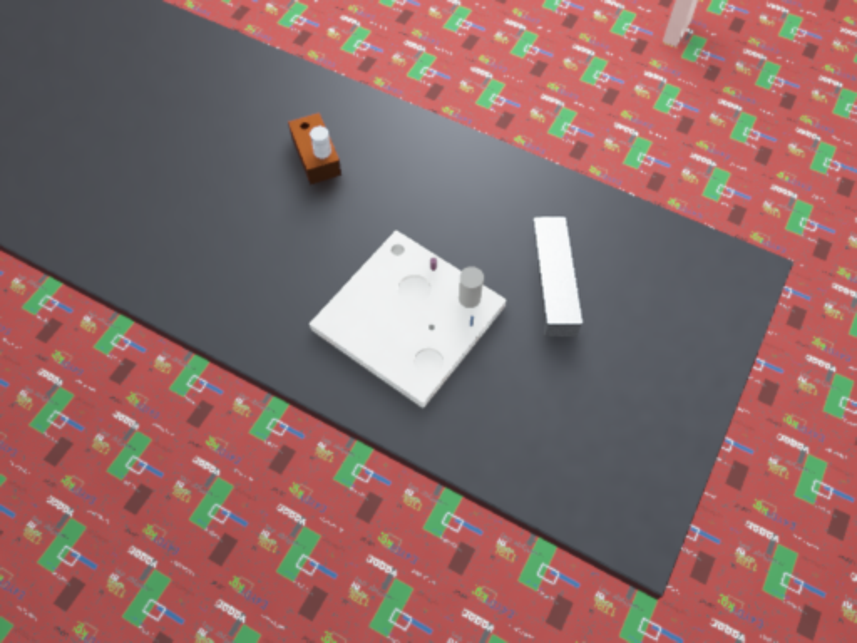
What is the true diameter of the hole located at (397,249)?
0.8 inches
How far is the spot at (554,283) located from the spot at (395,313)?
8.4 inches
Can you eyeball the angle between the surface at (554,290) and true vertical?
79°
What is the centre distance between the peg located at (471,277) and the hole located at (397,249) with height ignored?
4.8 inches
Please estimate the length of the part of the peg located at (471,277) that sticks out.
2.1 inches
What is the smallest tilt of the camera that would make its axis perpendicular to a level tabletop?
28°
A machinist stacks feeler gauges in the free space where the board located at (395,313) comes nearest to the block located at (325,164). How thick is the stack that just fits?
5.4 inches
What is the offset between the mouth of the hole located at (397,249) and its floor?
0.5 inches
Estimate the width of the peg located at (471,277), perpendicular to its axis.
1.2 inches
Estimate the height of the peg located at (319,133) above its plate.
1.5 inches
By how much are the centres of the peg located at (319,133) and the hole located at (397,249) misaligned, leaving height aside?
7.5 inches
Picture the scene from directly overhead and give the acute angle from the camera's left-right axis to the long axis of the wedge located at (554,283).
90°
